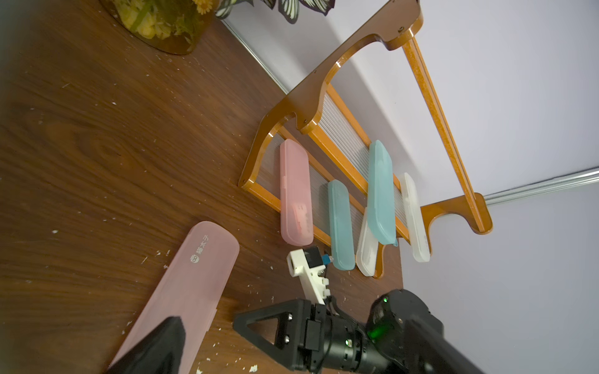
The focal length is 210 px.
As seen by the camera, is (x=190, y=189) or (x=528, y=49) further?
(x=528, y=49)

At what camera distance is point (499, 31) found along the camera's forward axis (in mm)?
419

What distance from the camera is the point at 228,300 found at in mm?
310

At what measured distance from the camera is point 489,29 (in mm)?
421

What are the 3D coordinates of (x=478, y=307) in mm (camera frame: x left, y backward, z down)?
(-566, -664, 309)

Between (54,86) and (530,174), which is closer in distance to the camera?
(54,86)

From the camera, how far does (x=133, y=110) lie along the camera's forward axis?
28.6cm

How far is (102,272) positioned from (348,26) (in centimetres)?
59.5

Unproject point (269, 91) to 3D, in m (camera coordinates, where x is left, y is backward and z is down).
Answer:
(0.075, -0.521, -0.259)

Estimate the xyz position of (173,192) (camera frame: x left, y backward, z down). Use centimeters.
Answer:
(17.7, -29.5, -1.4)

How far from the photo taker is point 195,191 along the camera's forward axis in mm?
317

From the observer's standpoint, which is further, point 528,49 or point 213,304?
point 528,49

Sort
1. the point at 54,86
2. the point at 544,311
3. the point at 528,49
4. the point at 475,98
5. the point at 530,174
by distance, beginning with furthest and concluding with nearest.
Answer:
the point at 530,174
the point at 544,311
the point at 475,98
the point at 528,49
the point at 54,86

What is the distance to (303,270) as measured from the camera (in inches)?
11.54

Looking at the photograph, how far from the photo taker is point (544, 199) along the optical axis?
66.1 cm

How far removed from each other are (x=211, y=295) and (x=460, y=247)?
851 millimetres

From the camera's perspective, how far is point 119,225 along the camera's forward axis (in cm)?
24.3

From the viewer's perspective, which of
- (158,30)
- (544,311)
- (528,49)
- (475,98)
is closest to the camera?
(158,30)

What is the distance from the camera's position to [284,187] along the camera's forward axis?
0.414 meters

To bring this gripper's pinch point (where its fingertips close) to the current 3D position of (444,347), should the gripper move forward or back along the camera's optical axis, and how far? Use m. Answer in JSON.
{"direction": "back", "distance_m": 0.023}

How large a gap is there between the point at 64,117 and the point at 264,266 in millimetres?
310

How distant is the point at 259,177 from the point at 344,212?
25.6 cm

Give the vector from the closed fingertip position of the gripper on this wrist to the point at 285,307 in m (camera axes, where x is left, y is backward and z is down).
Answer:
(0.016, -0.140, 0.059)

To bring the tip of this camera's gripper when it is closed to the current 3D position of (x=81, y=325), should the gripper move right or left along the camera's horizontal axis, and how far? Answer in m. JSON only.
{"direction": "left", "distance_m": 0.211}

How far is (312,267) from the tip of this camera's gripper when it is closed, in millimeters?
201

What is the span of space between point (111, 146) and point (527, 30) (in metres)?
0.732

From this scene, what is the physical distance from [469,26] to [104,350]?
74.4cm
